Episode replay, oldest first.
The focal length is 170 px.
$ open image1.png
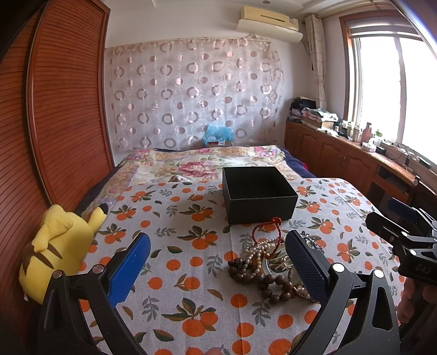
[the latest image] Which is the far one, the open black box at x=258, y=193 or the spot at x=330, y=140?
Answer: spot at x=330, y=140
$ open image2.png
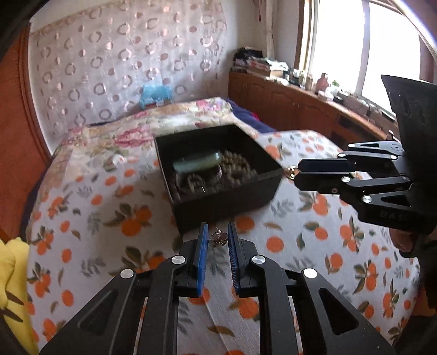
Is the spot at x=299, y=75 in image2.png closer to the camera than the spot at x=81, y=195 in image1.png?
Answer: No
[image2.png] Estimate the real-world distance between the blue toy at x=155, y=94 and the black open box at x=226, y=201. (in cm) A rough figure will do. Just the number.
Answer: 192
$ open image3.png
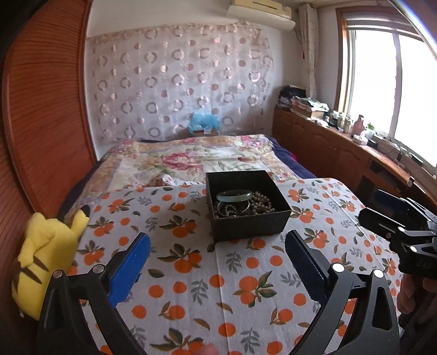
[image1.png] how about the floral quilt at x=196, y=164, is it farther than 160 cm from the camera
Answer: No
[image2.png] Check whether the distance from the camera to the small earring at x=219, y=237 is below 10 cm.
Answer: No
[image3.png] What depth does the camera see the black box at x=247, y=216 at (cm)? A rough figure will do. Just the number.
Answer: 24
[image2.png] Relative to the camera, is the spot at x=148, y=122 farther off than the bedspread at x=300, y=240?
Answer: Yes
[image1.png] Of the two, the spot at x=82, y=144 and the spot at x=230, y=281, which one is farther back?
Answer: spot at x=82, y=144
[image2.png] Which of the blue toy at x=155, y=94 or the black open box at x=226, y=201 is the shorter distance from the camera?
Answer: black open box
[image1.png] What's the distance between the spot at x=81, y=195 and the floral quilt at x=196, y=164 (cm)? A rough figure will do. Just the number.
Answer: 86
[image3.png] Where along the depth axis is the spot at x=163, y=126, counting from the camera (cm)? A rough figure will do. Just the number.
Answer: 192
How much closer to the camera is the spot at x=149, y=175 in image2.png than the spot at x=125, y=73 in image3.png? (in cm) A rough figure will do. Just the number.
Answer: 117
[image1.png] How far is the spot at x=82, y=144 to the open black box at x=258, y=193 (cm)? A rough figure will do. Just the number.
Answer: 103
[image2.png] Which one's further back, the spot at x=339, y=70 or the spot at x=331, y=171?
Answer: spot at x=339, y=70
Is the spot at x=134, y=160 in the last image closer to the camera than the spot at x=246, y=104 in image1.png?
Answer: Yes
